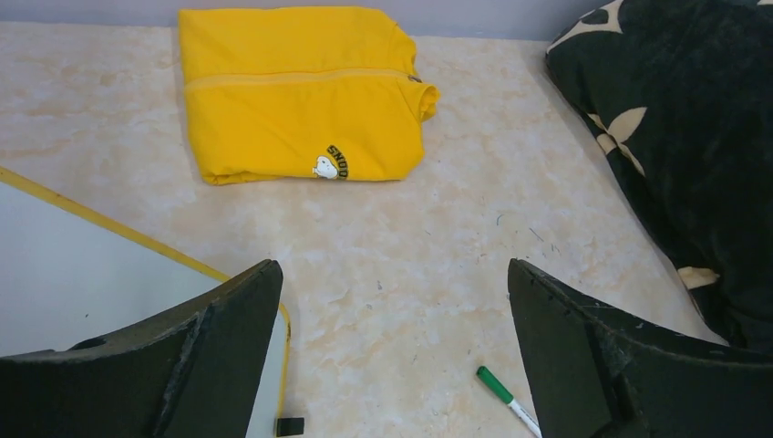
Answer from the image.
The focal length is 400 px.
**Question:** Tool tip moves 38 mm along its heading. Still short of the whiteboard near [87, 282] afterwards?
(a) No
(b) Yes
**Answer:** a

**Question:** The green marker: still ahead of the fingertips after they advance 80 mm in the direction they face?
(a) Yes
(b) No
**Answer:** b

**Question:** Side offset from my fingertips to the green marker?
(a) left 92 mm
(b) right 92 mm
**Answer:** b

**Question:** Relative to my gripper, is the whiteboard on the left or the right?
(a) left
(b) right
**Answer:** a

